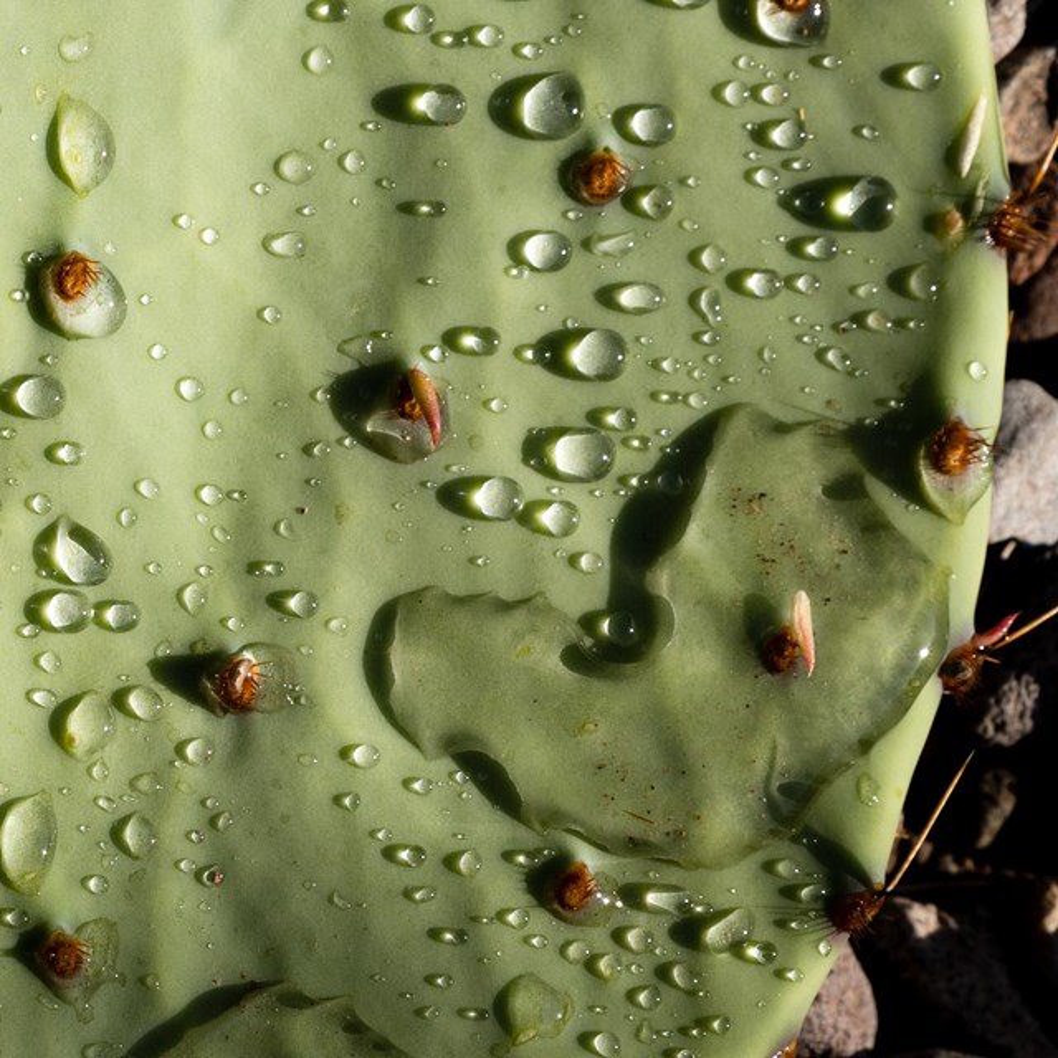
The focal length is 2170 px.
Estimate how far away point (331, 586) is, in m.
0.271
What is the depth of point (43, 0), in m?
0.263
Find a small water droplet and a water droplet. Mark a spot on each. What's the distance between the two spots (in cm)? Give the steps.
Small water droplet: at (539, 106), depth ≈ 26.4 cm
Water droplet: at (843, 202), depth ≈ 26.6 cm
Offset across the image ≈ 3.9 cm
Depth offset = 26.6 - 26.4 = 0.2 cm
Total distance = √(offset across the image² + depth offset²) = √(3.9² + 0.2²) = 3.9 cm
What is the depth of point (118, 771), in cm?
27.6
